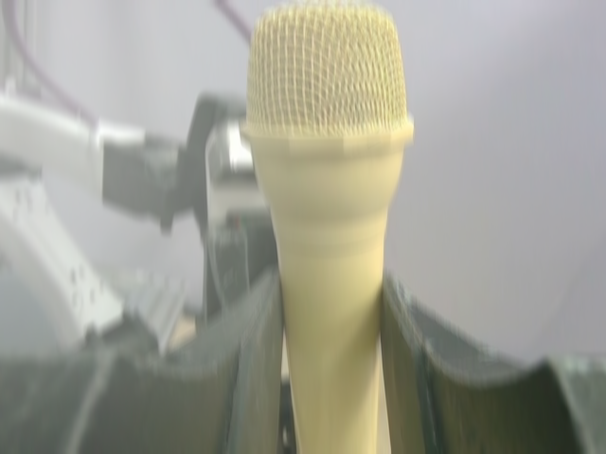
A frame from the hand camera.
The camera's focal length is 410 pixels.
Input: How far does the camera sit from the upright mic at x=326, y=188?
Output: 11.0 centimeters
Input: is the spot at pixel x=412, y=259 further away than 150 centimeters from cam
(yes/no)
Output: no
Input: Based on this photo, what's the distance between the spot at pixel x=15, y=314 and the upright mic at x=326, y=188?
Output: 69.0 centimeters
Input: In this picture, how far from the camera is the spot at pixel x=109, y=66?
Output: 64.7 centimeters
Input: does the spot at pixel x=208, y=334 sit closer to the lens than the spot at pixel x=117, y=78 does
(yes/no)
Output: yes
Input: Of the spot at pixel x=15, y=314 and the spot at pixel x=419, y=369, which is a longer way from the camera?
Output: the spot at pixel x=15, y=314
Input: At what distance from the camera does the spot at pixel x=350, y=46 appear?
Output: 10.2 centimeters
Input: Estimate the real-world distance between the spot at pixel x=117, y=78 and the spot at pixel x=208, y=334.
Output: 66.5 centimeters
